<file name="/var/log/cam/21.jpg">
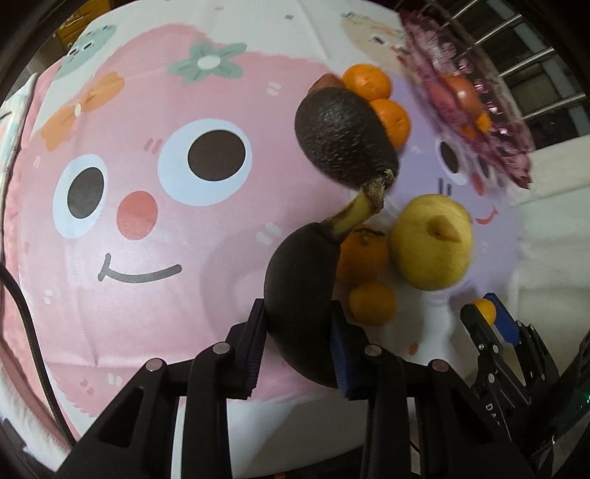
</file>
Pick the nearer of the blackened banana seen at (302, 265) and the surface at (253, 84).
the blackened banana seen at (302, 265)
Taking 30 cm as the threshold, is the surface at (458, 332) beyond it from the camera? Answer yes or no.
no
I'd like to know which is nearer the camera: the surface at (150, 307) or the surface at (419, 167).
the surface at (150, 307)
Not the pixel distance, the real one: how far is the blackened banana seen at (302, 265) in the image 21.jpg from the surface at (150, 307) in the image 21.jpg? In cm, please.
~11.1 cm
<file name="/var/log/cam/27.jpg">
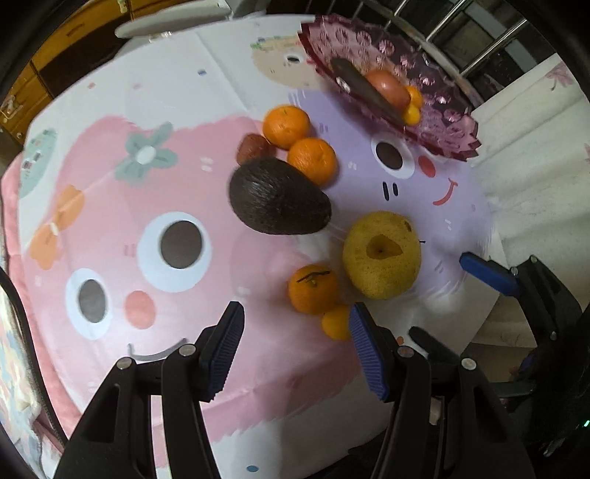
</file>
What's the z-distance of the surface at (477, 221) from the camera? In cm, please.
~26.8 cm
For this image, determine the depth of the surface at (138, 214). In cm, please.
~16.8 cm
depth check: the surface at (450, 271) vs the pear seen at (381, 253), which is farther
the surface at (450, 271)
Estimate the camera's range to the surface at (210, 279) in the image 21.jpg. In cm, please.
~13.9 cm
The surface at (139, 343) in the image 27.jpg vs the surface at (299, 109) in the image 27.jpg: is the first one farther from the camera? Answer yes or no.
no
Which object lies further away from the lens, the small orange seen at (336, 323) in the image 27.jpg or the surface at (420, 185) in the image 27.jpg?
the surface at (420, 185) in the image 27.jpg
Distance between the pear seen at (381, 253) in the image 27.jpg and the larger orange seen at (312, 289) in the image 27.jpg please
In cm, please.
~5.8 cm
